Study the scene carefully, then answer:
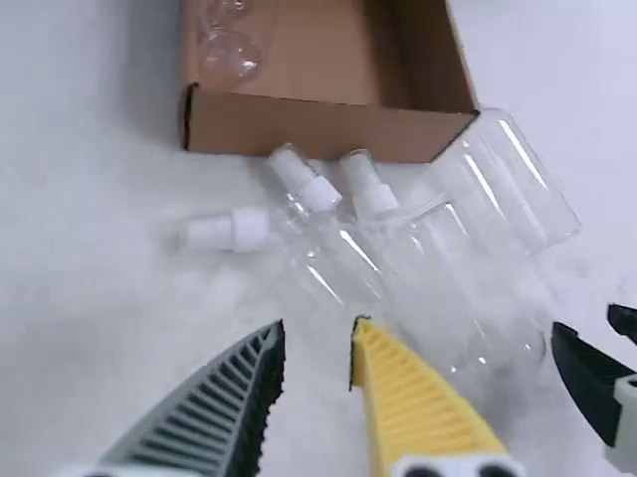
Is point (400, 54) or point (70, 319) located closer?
point (70, 319)

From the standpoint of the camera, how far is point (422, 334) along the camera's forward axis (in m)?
0.258

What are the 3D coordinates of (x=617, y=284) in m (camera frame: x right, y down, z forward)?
(0.203, 0.032, 0.308)

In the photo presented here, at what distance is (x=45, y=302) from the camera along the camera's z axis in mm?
214

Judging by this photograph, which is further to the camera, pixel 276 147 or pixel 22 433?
pixel 276 147

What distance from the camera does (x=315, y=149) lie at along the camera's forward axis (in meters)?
0.277

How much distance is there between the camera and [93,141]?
0.831ft

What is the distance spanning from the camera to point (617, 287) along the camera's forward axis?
307 mm

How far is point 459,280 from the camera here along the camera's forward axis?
10.91 inches

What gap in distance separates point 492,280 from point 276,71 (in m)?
0.200

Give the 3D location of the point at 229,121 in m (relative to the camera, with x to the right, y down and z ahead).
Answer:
(-0.050, -0.063, 0.245)

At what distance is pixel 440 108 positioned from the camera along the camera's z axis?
29.4 centimetres

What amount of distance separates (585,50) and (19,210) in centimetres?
45.5

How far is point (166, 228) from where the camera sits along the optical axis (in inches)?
9.54

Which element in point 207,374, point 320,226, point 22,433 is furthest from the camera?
point 320,226

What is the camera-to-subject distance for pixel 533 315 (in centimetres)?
28.0

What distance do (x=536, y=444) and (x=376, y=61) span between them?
271mm

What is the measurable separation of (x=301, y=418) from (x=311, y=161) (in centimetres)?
15.3

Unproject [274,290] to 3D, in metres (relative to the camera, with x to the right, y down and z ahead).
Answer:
(-0.025, 0.029, 0.245)

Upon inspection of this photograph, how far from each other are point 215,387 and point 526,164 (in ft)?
0.994

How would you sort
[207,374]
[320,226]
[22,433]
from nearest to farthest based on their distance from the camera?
1. [207,374]
2. [22,433]
3. [320,226]

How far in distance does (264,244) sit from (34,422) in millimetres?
132
